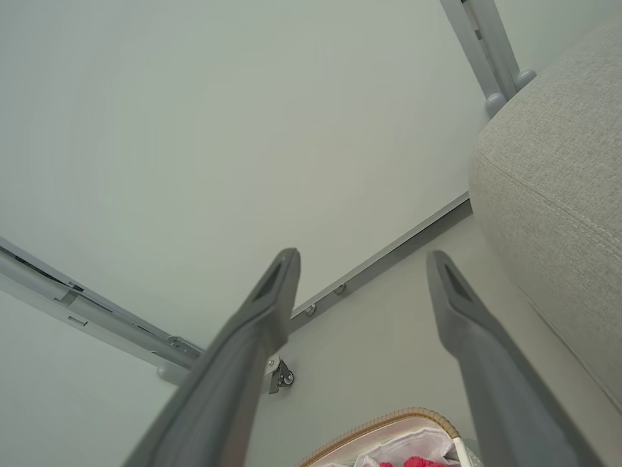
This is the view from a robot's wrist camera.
1. With the point at 7,416 as zero, what's the depth of the point at 318,294?
by 31.8 cm
2. Check if the point at 146,253 is closer to camera than the point at 70,396. Reply YES or NO.
NO
3. Depth of the point at 238,150 from the viewer?
I'd say 64.3 cm.
